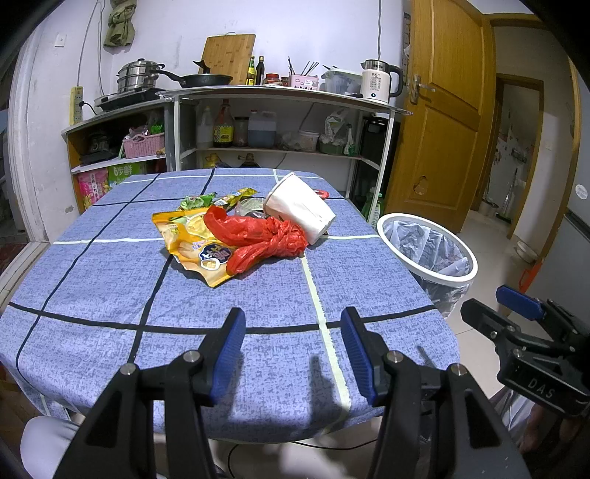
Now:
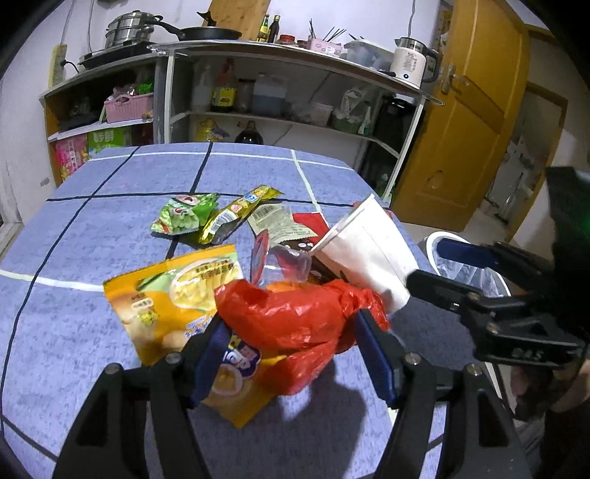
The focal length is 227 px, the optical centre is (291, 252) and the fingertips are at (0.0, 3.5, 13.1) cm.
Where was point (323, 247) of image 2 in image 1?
[266, 203]
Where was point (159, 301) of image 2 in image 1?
[180, 226]
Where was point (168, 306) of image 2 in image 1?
[184, 231]
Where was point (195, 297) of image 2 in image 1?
[199, 230]
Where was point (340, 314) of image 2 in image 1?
[264, 226]
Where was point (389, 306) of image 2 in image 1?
[311, 236]
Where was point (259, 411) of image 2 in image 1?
[224, 281]
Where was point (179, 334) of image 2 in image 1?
[189, 244]
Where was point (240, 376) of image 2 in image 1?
[218, 262]
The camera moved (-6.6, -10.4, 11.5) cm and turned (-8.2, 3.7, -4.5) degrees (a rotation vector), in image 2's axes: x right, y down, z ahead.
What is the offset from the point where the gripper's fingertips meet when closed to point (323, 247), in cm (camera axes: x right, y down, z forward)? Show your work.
Match in image 1: (266, 203)
Lens distortion: small
Corrected for the turn = (266, 203) rotated by (8.2, -3.7, 4.5) degrees = (255, 165)
Disparity in y = 165 − 247 = -82 px
Pixels from centre = 165 − 252 = -87 px
Depth = (focal length × move down − pixels from centre × move ahead) ÷ disparity = (227 × (-10.4) − (-87) × 11.5) ÷ (-82) = (-2360.8 − (-1000.5)) ÷ (-82) = -1360.3 ÷ (-82) = 16.6 cm
Right of the camera = (x − centre x) × depth ÷ focal length = (323 − 291) × 16.6 ÷ 227 = 2.3 cm
Down from the camera = (y − centre y) × depth ÷ focal length = (247 − 252) × 16.6 ÷ 227 = -0.4 cm
From the fingertips = (right, down, depth) − fingertips = (2.3, -0.4, 16.6) − (0.0, 3.5, 13.1) = (2.3, -3.9, 3.5) cm
Between the fingers? no
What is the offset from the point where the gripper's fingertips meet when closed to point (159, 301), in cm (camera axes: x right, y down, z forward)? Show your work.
Match in image 1: (180, 226)
Lens distortion: too large to triangulate
Estimated depth ≈ 11.3 cm
Right of the camera ≈ -7.7 cm
Down from the camera ≈ 2.8 cm
From the fingertips = (right, down, depth) − fingertips = (-7.7, 2.8, 11.3) − (0.0, 3.5, 13.1) = (-7.7, -0.7, -1.8) cm
Between the fingers? no
